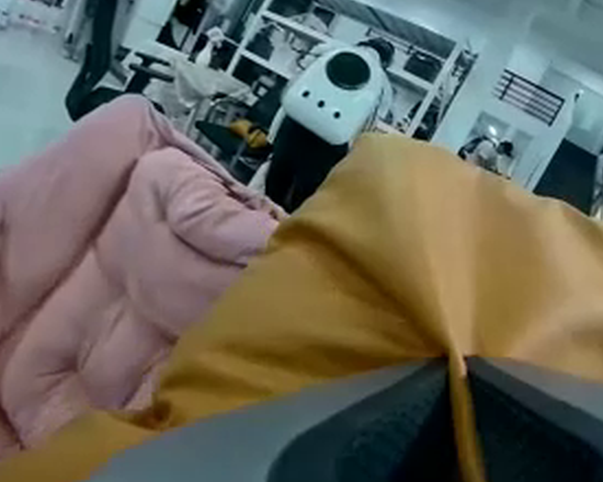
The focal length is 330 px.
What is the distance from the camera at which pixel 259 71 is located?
3.108 m

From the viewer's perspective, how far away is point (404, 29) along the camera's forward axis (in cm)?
232.3

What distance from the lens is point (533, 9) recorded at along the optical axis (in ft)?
6.189

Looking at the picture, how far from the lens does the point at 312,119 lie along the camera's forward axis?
123.5 cm

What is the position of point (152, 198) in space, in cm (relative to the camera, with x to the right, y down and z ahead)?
(-21.7, -5.6, 50.5)

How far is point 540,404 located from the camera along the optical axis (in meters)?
0.065

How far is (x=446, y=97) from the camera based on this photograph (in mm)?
2372

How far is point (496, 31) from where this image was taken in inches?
82.98

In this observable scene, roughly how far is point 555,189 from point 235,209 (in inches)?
195.18

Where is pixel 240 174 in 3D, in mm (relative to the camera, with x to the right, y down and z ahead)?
(-416, -432, 2305)

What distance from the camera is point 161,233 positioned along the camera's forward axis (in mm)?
404

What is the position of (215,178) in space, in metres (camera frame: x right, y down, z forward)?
(-0.123, -0.086, 0.496)

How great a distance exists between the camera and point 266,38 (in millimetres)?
3076
